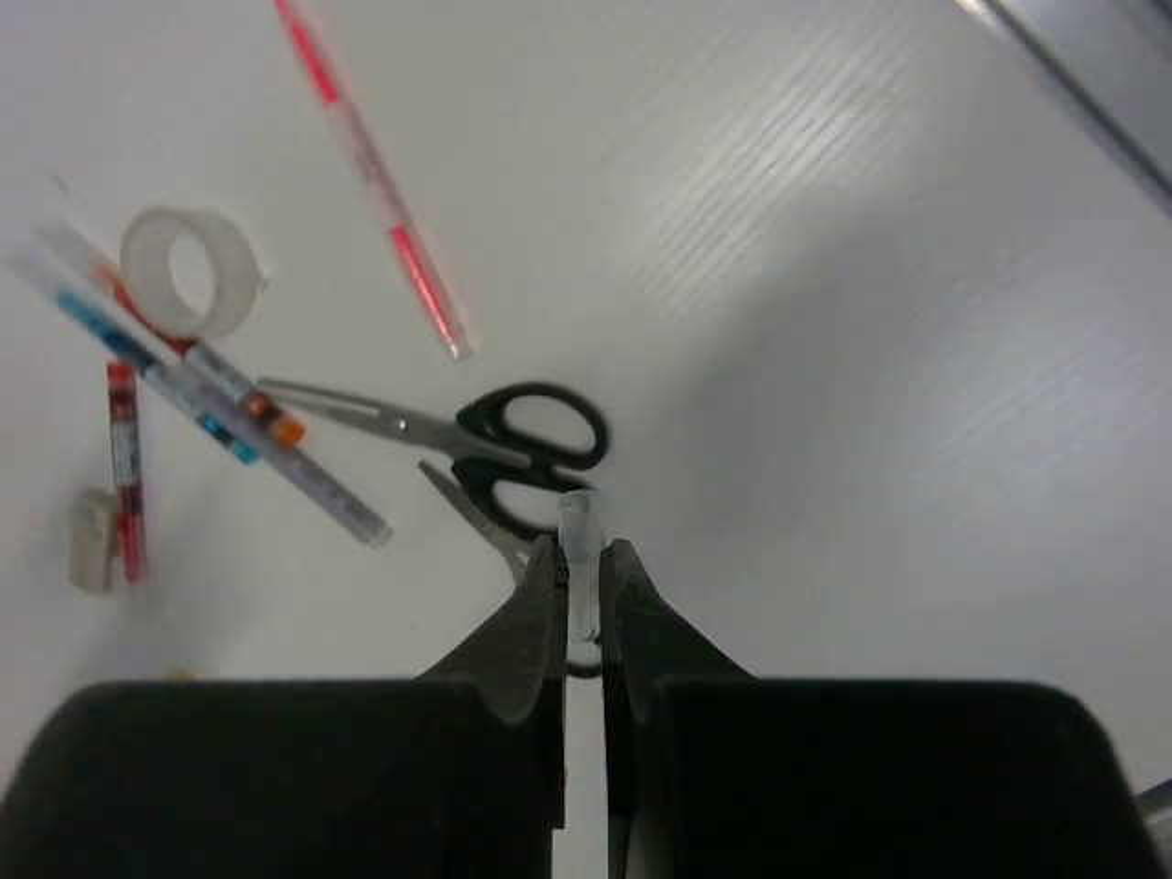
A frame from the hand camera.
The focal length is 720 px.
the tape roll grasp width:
5 centimeters
